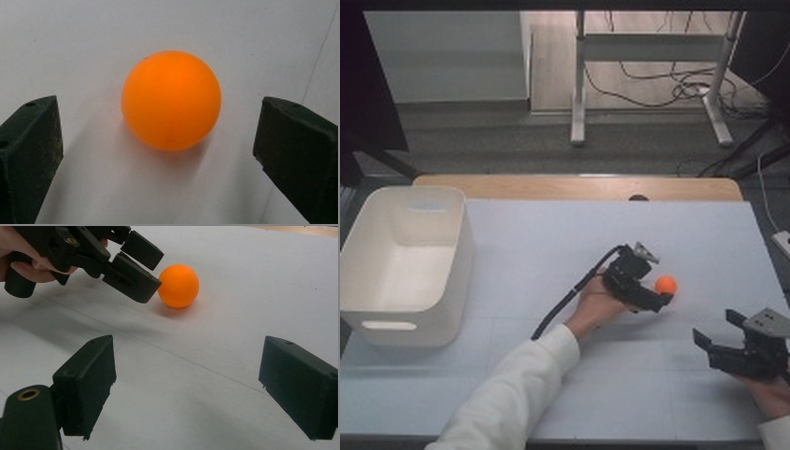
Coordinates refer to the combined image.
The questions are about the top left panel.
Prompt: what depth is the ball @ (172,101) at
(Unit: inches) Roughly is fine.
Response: 4 inches

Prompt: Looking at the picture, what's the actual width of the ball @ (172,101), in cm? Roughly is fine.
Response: 4 centimetres

